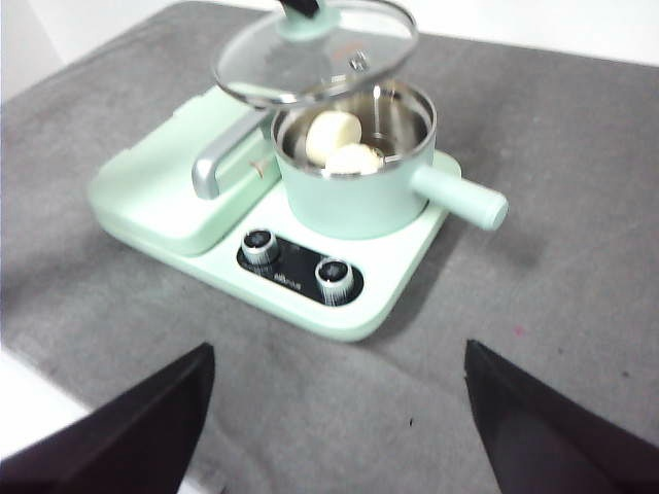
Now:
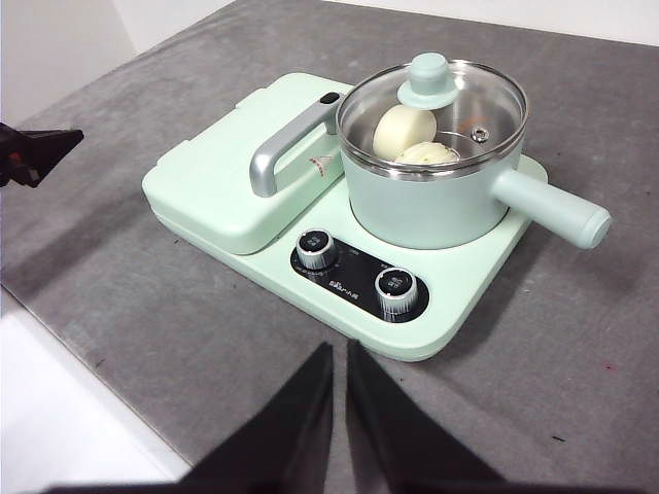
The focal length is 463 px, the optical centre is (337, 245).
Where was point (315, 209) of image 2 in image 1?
[257, 209]
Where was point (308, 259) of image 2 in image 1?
[253, 256]
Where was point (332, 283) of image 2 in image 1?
[276, 276]
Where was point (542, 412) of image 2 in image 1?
[464, 374]
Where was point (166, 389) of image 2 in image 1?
[122, 389]
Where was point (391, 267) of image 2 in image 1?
[329, 258]
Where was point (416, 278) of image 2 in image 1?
[351, 266]
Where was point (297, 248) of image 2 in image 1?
[242, 246]
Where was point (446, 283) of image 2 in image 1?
[377, 268]
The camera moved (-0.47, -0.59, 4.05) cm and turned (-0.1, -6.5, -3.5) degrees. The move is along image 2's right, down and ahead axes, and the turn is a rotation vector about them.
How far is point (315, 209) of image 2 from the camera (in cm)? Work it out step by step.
Match in image 1: (257, 209)
Lens distortion: small
Without the rotation = (257, 209) rotated by (0.1, 6.5, 3.5) degrees = (313, 205)
Disparity in y = 205 - 209 = -4 px, too small to triangulate
Depth: about 46.1 cm
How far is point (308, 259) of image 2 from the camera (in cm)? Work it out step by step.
Match in image 1: (253, 256)
Lens distortion: small
Without the rotation = (253, 256) rotated by (0.1, 6.5, 3.5) degrees = (306, 252)
Disparity in y = 252 - 259 = -7 px, too small to triangulate
Depth: about 39.7 cm
